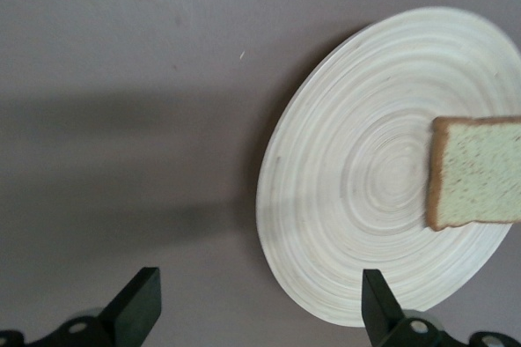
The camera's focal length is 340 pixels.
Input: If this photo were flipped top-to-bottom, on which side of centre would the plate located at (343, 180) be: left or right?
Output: Right
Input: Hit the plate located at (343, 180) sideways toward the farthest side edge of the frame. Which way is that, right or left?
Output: Left
